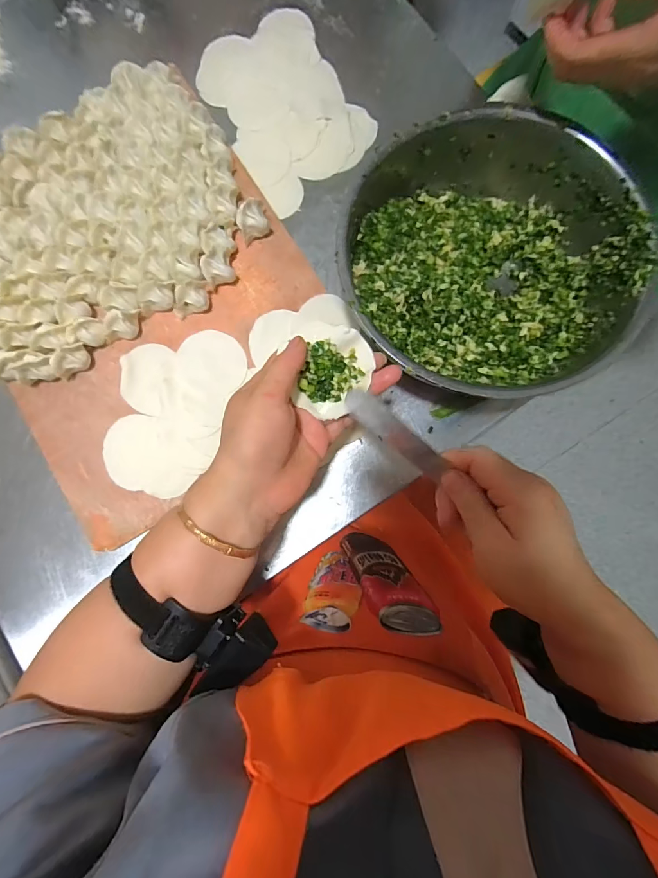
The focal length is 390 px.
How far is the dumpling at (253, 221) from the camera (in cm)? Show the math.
Edge pixels: (243, 199), (259, 239)
True size: about 4.7 cm
Size in the image = sqrt((259 - 243)^2 + (239 - 199)^2) = 43 px
Distance = focal length * true size / size in the image = 390 * 4.7 / 43 = 42.6 cm
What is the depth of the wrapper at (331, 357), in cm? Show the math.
Edge pixels: (326, 323), (326, 420)
True size: about 7.5 cm
Size in the image = 420 - 323 = 97 px
Distance = focal length * true size / size in the image = 390 * 7.5 / 97 = 30.2 cm
